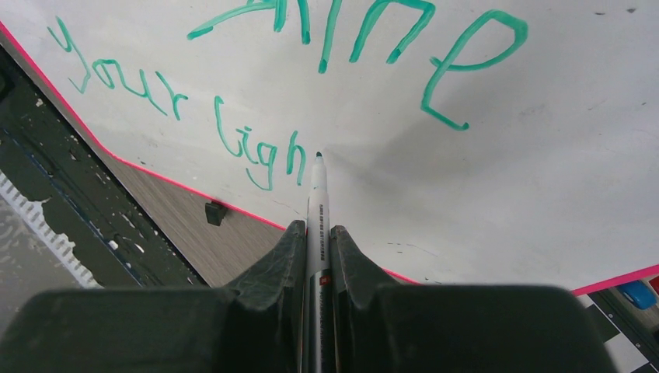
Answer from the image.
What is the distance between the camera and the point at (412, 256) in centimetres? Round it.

I'd say 27 cm.

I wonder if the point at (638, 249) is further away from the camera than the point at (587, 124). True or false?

True

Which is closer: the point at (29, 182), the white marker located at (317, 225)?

The closer one is the white marker located at (317, 225).

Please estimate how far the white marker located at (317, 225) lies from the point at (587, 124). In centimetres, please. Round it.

Just about 11 cm.

